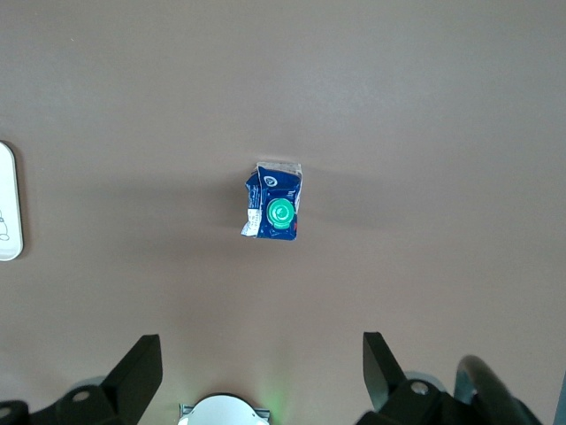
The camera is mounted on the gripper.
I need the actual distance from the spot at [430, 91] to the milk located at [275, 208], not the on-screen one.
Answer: About 13.8 in
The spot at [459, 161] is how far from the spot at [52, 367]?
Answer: About 34.6 in
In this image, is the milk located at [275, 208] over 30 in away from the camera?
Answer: No
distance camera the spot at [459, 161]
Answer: About 22.8 in
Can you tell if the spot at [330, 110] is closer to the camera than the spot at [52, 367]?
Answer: Yes
